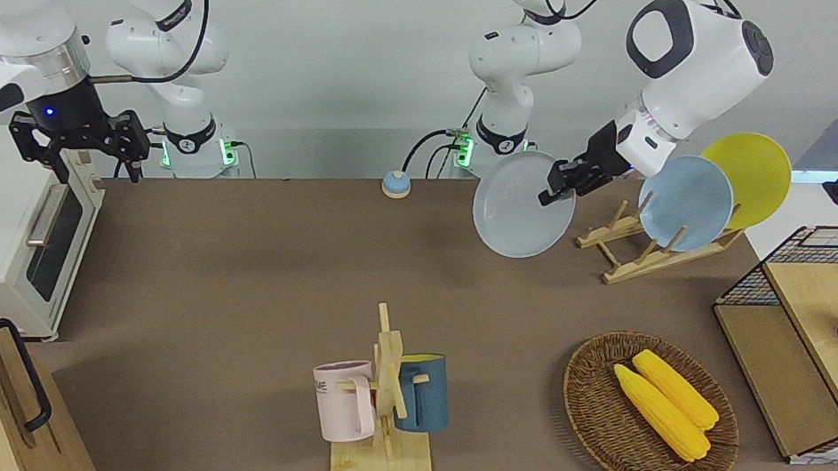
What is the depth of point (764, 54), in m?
0.651
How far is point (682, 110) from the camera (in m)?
0.707
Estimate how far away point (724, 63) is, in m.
0.656
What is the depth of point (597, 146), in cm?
80.6
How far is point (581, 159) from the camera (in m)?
0.829
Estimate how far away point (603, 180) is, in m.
0.893
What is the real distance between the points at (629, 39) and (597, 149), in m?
0.150
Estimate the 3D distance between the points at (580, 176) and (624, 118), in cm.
11.4
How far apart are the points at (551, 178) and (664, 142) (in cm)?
17.1
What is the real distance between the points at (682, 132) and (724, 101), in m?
0.061
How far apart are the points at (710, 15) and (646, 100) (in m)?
0.117
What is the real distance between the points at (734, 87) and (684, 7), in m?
0.125
